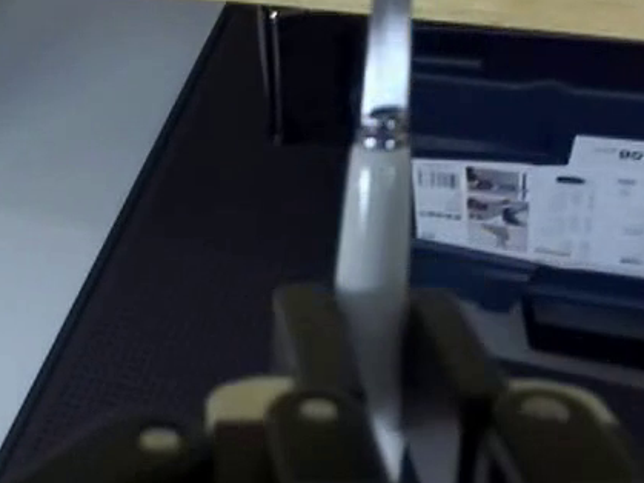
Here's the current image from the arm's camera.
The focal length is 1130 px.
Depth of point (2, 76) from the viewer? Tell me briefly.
Relative to the camera, point (2, 76) sits at a depth of 1.299 m.
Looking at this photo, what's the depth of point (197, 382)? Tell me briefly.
Point (197, 382) has a depth from the camera of 1.016 m.
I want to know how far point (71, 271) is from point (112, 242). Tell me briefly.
Point (112, 242) lies at a distance from point (71, 271) of about 0.067 m.
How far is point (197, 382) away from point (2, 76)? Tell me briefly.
Going straight from point (197, 382) to point (2, 76) covers 0.505 m.
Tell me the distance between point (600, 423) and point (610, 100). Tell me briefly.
In the real scene, point (600, 423) and point (610, 100) are separated by 0.668 m, point to point.
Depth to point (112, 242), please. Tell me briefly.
The range from the camera to point (112, 242) is 1.117 m.
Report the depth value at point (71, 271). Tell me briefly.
Seen from the camera, point (71, 271) lies at a depth of 1.150 m.
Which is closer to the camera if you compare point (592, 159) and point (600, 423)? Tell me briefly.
Weighing point (592, 159) against point (600, 423) for camera distance, the nearer is point (600, 423).
